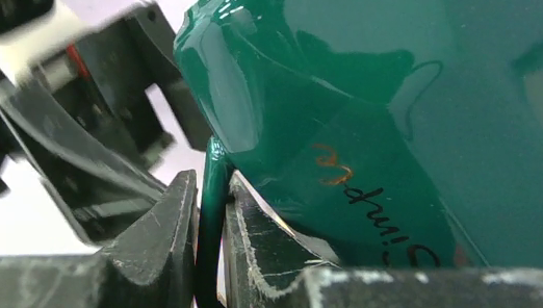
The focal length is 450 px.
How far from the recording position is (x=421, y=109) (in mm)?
85

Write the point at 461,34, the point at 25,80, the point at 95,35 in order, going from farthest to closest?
the point at 95,35 → the point at 25,80 → the point at 461,34

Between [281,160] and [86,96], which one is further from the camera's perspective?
[86,96]

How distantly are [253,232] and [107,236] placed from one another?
0.178 metres

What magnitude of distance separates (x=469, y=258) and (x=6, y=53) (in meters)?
0.234

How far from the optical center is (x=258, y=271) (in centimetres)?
7.3

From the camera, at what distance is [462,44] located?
0.081 metres

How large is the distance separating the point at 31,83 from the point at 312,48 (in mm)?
180

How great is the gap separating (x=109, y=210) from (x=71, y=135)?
0.049 meters

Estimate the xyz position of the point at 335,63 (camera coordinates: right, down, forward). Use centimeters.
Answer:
(1.1, -1.6, 8.2)

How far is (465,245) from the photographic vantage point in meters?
0.097

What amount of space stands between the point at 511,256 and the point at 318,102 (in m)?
0.050

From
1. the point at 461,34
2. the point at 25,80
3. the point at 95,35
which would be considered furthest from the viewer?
the point at 95,35

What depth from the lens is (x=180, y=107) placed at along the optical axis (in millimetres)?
289

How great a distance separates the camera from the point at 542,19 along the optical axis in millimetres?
86

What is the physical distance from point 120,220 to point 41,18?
4.83 inches

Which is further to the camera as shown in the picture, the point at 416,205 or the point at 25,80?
the point at 25,80

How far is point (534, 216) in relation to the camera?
3.69 inches

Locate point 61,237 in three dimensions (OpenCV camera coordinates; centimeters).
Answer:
(-34.5, 13.9, 71.4)

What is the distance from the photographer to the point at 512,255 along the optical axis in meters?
0.097

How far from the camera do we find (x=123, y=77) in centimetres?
26.4

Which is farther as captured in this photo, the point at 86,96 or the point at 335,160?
the point at 86,96

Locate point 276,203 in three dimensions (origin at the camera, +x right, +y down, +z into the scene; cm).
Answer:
(0.1, 1.1, 10.0)
